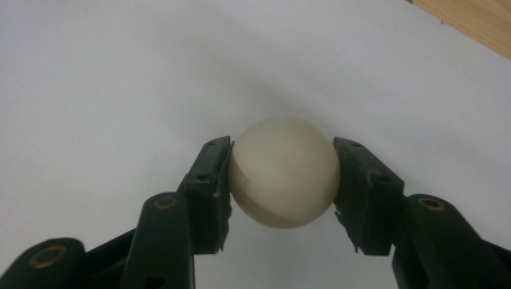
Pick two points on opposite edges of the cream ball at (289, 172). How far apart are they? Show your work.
Physical size: about 3.7 cm
Opposite edges: (229, 172), (339, 172)
Size in the image = 339 - 229 = 110 px
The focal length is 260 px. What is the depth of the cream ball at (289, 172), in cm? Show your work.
Distance = focal length * physical size / size in the image = 260 * 3.7 / 110 = 8.7 cm
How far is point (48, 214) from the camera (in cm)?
17.3
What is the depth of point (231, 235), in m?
0.176
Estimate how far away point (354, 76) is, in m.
0.205
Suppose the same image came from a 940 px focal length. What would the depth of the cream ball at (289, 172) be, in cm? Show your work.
Distance = focal length * physical size / size in the image = 940 * 3.7 / 110 = 31.6 cm
